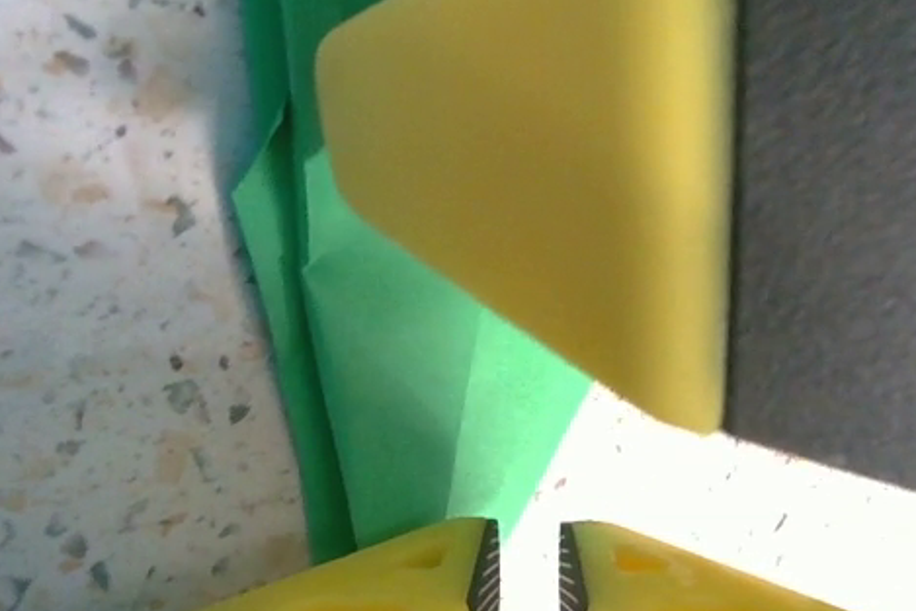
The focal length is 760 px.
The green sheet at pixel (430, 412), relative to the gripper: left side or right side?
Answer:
left
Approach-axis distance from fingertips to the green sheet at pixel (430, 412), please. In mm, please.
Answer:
9 mm
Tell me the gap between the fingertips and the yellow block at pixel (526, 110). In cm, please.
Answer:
6.4 cm
